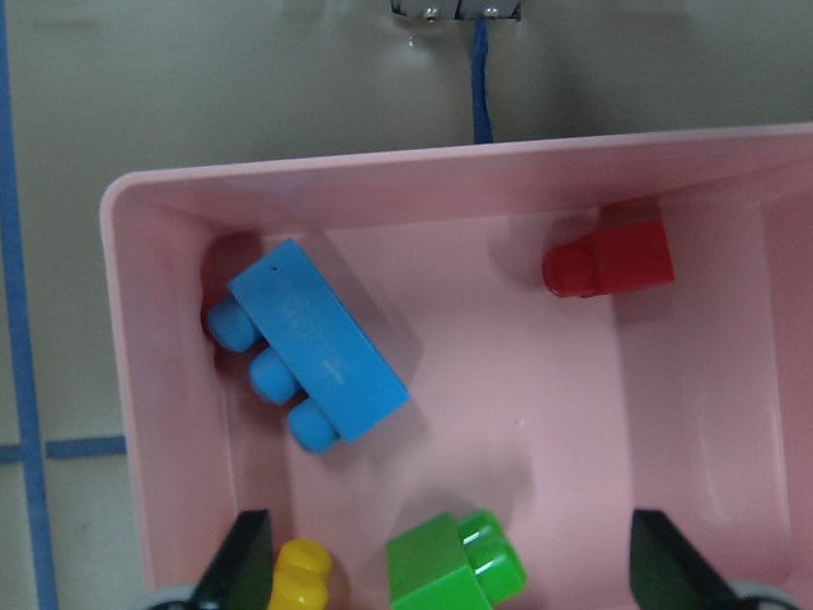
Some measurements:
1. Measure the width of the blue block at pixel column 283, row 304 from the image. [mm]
around 56 mm
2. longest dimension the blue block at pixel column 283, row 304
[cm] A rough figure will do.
around 9 cm
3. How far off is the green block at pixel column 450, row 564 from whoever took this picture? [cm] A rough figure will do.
around 26 cm
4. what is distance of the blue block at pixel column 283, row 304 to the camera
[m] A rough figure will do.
around 0.27 m
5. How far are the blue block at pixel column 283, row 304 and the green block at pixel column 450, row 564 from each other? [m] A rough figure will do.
around 0.14 m
